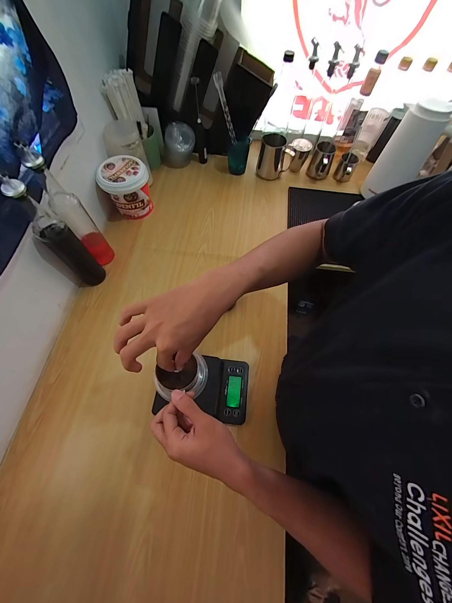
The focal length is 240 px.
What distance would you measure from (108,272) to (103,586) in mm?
626

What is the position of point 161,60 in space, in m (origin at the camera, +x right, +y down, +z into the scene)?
(-0.191, -0.712, 0.701)

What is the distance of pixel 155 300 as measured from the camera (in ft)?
0.99

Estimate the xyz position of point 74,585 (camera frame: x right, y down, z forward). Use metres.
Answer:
(-0.248, 0.467, 0.398)

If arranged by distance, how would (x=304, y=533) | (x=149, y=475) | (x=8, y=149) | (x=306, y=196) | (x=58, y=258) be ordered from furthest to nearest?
(x=306, y=196) > (x=58, y=258) > (x=149, y=475) > (x=8, y=149) > (x=304, y=533)

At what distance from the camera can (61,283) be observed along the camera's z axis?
57.9cm

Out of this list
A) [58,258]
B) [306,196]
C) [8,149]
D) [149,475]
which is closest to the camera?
[8,149]

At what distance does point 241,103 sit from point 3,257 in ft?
2.38

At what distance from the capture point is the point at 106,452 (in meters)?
0.47

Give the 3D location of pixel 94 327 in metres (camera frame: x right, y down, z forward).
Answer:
(-0.323, 0.064, 0.591)

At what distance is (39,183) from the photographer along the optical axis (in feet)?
1.48

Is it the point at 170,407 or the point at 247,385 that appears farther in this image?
the point at 247,385

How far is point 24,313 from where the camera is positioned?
522mm

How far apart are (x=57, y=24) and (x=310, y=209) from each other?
756 millimetres

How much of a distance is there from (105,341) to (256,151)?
2.731 ft

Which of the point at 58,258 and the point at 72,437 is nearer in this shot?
the point at 72,437

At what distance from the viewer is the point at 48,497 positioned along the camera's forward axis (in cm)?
44.2

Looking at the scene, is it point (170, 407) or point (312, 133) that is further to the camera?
point (312, 133)

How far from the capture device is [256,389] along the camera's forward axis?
538mm

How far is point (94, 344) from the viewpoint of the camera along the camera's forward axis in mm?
572

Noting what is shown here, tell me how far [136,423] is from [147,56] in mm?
1005

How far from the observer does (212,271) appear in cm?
30.6

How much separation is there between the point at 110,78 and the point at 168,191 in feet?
0.97
